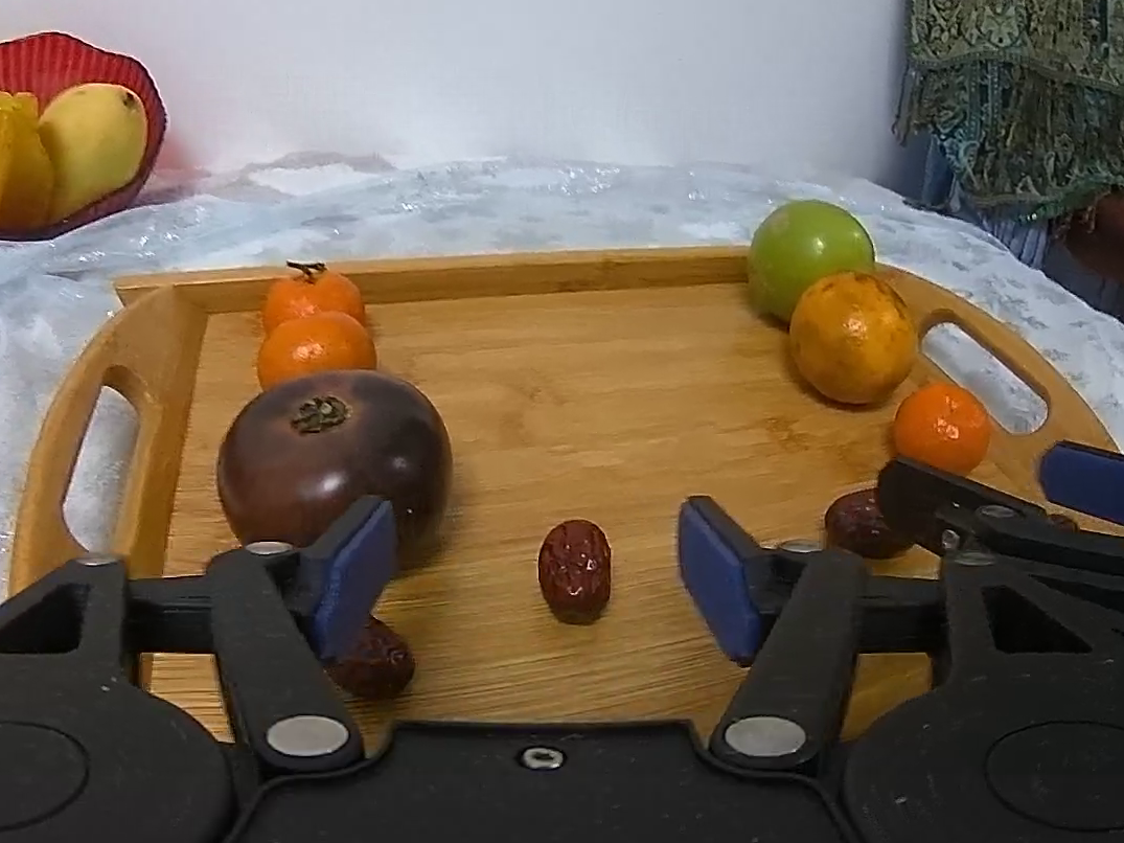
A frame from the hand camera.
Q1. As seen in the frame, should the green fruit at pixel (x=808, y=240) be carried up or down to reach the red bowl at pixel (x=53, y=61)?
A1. up

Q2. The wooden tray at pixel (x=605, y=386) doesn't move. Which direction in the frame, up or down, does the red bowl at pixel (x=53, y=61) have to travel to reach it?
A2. down

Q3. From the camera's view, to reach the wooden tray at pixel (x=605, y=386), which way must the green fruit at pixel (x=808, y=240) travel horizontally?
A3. left

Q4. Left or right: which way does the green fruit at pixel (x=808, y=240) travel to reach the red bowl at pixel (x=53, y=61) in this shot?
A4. left

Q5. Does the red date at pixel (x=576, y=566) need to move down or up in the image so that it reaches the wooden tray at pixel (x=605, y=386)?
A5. up

